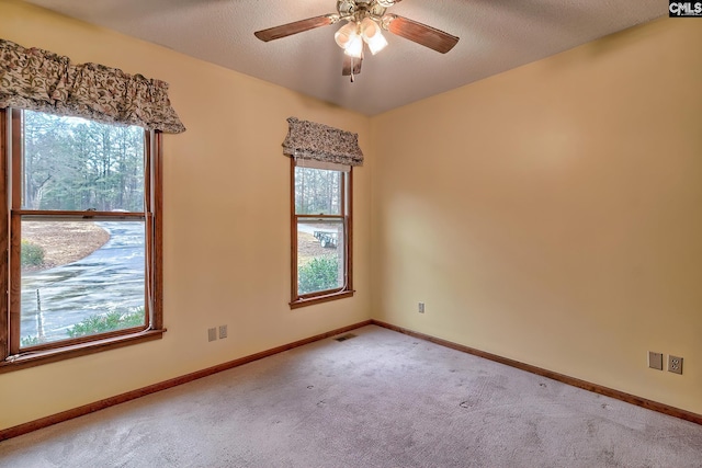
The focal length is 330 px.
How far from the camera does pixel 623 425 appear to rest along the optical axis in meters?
2.10

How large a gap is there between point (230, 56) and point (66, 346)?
2489mm

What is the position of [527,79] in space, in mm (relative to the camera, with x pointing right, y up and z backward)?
(1540, 1353, -2854)

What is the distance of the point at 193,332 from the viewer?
278 cm

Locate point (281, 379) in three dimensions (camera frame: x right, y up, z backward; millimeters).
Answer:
(-584, -1223, -2736)

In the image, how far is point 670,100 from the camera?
7.19 ft

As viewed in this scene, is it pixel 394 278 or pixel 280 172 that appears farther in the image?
pixel 394 278

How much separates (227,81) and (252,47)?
497 millimetres

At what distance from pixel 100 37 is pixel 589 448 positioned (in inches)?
163

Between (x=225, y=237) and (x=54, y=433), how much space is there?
169cm

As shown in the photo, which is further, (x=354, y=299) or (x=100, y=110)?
(x=354, y=299)

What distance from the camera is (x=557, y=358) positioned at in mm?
2725

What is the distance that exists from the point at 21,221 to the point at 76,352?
3.04 feet

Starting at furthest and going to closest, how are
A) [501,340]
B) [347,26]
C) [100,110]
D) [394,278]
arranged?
[394,278] > [501,340] > [100,110] > [347,26]

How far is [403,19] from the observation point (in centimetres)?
174

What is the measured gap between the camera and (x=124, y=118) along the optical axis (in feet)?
7.75

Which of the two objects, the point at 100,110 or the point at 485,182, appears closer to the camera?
the point at 100,110

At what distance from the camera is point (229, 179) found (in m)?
2.98

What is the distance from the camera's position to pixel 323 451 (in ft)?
6.18

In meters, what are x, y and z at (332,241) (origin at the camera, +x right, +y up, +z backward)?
(-0.22, -0.09, -3.92)

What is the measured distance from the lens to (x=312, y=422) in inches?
84.7

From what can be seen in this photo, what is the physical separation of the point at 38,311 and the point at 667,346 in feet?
13.9

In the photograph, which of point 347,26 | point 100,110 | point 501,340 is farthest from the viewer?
point 501,340
